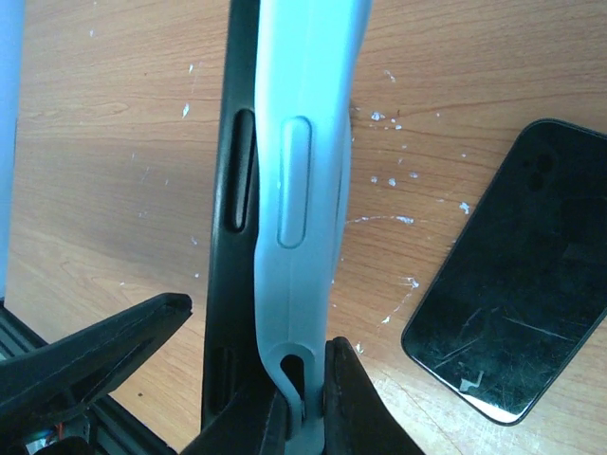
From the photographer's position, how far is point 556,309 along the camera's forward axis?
175 millimetres

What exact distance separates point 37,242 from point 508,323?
604 mm

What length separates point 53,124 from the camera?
50.4 cm

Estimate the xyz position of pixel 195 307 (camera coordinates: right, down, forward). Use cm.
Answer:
(-9.7, 7.4, 33.5)

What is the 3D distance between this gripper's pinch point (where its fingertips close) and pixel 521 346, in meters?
0.141

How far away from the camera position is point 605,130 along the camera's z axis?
17.0 centimetres

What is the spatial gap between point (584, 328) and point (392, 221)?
10.8 cm

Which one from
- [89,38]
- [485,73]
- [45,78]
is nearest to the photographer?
[485,73]

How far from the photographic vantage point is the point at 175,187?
35.1 centimetres

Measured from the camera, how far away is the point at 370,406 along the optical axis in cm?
6.2

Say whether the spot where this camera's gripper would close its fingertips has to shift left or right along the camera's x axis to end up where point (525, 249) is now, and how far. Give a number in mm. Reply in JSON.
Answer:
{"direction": "right", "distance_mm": 109}

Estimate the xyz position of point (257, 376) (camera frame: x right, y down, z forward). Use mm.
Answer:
(-9, 29, 71)

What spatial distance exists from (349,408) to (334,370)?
0.046 ft

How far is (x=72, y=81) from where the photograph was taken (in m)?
0.471

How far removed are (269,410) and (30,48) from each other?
2.279 feet

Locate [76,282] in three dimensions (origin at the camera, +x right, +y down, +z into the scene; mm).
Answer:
(-287, 71, 466)

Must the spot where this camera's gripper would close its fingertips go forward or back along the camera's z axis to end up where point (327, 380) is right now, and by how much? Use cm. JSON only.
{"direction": "back", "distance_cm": 2.0}

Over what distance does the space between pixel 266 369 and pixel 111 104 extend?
437 millimetres

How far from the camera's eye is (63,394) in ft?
0.386

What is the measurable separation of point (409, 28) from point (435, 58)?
0.027m

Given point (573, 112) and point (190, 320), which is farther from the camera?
point (190, 320)

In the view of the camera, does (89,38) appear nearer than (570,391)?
No

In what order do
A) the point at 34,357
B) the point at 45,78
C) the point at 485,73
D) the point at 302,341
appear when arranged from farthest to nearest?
the point at 45,78, the point at 485,73, the point at 34,357, the point at 302,341

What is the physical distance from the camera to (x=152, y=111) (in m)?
0.373

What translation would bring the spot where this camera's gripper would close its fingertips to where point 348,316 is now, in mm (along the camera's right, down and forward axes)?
(29, 27, 150)

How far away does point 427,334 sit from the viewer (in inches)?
8.30

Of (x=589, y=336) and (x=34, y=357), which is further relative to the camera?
(x=589, y=336)
